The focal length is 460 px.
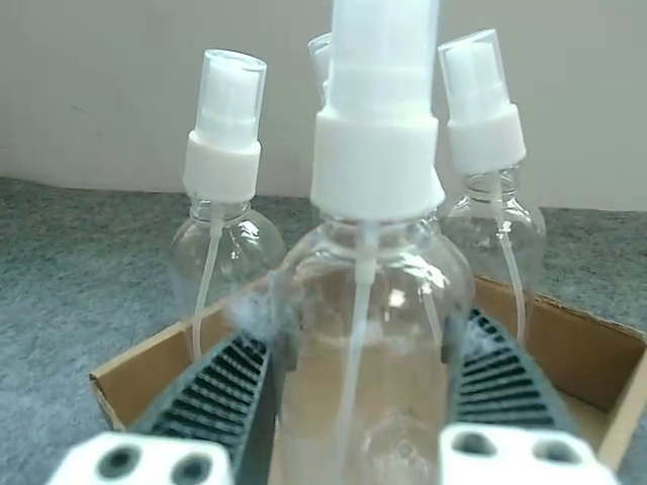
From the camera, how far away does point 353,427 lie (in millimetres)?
100

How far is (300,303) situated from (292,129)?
30.2cm

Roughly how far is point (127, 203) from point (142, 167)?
3.9 centimetres

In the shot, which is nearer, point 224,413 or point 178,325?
point 224,413

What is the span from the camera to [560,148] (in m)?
0.336

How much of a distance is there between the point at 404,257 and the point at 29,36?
1.467 feet

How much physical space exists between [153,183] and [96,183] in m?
0.064

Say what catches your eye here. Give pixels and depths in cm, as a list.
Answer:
- box wall (153, 369): 18.2 cm

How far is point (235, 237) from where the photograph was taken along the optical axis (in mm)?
152

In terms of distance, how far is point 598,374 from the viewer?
184 millimetres

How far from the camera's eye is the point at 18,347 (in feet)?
0.814

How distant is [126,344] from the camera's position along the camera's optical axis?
24.6 centimetres

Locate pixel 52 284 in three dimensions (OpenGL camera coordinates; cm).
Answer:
(-17.9, -2.8, -30.2)

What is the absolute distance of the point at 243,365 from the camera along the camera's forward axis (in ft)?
0.338

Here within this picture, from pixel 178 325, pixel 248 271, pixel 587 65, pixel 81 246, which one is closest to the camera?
pixel 248 271

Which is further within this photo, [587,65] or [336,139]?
[587,65]

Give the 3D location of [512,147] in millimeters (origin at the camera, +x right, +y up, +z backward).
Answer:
(59, 30, -143)

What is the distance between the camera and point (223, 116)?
129 mm
